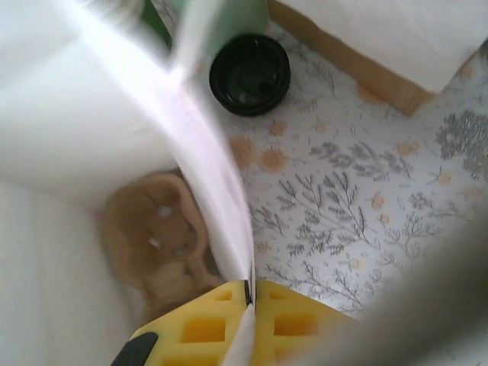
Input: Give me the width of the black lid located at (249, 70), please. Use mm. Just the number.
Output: 92
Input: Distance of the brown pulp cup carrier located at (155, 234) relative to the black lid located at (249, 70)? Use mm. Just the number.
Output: 211
